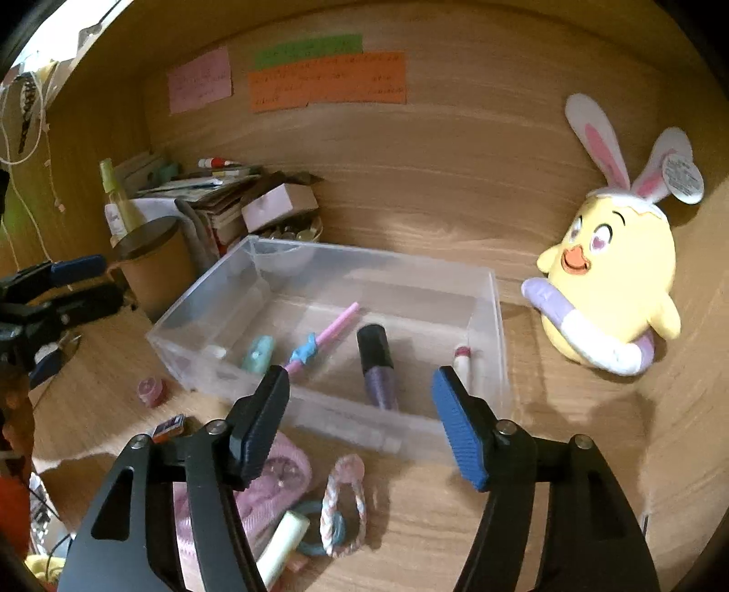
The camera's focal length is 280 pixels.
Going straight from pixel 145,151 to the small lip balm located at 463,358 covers sixty-one centimetres.
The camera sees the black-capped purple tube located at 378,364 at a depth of twenty-two centimetres.
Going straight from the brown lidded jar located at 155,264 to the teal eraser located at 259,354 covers fifteen centimetres.
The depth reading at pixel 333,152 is thirty-two centimetres.
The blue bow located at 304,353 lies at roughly twenty-five centimetres from the camera.
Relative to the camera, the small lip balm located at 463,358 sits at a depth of twenty-three centimetres.
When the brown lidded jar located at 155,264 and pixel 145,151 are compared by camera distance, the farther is pixel 145,151.
